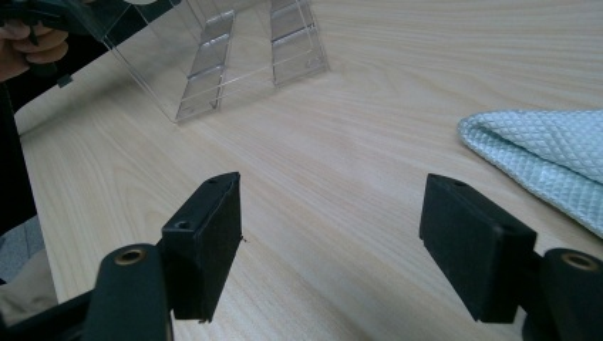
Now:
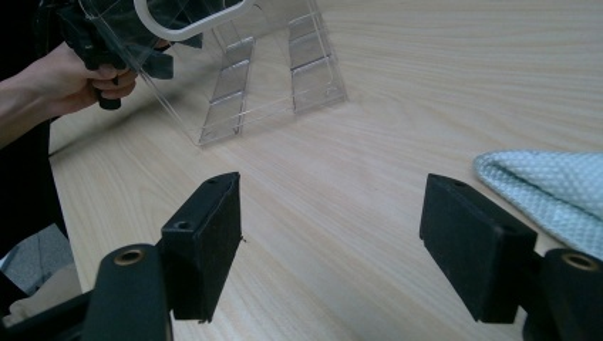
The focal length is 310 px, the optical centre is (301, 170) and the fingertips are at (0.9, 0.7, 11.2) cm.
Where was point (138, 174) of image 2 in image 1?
[113, 153]
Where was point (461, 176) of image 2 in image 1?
[445, 142]
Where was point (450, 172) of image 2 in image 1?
[434, 138]
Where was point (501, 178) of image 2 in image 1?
[486, 141]
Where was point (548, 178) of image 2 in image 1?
[534, 137]
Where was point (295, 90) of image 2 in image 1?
[275, 61]
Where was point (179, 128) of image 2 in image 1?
[155, 104]
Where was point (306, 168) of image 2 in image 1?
[286, 140]
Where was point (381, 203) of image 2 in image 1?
[363, 173]
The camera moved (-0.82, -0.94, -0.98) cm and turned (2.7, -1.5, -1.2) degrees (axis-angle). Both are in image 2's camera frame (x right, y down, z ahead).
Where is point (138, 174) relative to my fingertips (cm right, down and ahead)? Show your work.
In image 1: (113, 153)
Lens distortion: small
Corrected for the turn = (113, 153) rotated by (-2.7, 1.5, 1.2) degrees = (124, 164)
Disparity in x = 124 − 138 = -14 px
Pixels from centre = 124 − 301 = -177 px
Depth = (focal length × move right − pixels from centre × move ahead) ÷ disparity = (310 × (-0.82) − (-177) × (-0.98)) ÷ (-14) = (-254.2 − 173.46) ÷ (-14) = -427.66 ÷ (-14) = 30.5 cm
Right of the camera = (x − centre x) × depth ÷ focal length = (138 − 301) × 30.5 ÷ 310 = -16.0 cm
Down from the camera = (y − centre y) × depth ÷ focal length = (174 − 170) × 30.5 ÷ 310 = 0.4 cm
Offset = (right, down, depth) − fingertips = (-16.0, 0.4, 30.5) − (0.9, 0.7, 11.2) = (-16.9, -0.3, 19.3) cm
If I closed now, would that point be between the fingertips? no
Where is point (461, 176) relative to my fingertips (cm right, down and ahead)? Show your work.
In image 1: (445, 142)
Lens distortion: small, but the parallax is too slight for a reliable depth
Depth by eye ≈ 17.3 cm
Right of the camera = (x − centre x) × depth ÷ focal length = (461 − 301) × 17.3 ÷ 310 = 8.9 cm
Down from the camera = (y − centre y) × depth ÷ focal length = (176 − 170) × 17.3 ÷ 310 = 0.3 cm
Offset = (right, down, depth) − fingertips = (8.9, 0.3, 17.3) − (0.9, 0.7, 11.2) = (8.0, -0.4, 6.1) cm
If I closed now, would that point be between the fingertips? no
